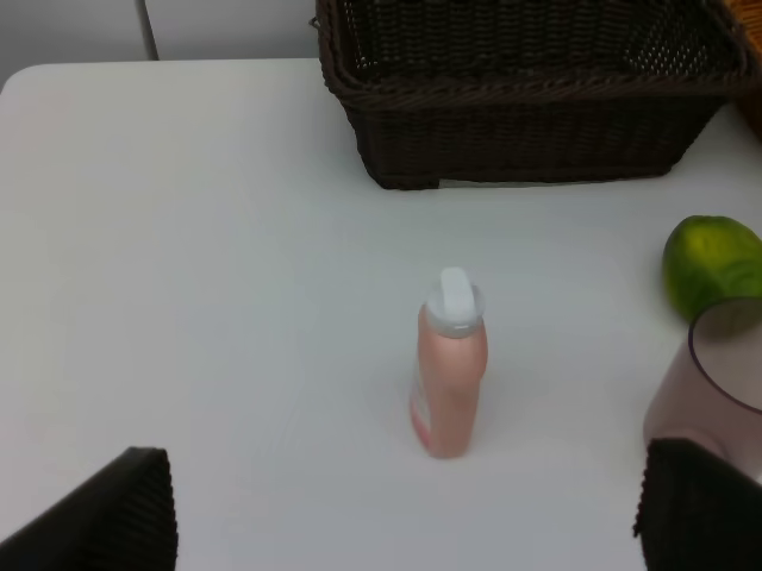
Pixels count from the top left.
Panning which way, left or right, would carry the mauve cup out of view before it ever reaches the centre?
left

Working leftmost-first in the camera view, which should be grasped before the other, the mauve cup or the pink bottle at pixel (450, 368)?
the pink bottle

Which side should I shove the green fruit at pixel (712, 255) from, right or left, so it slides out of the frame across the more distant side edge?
right

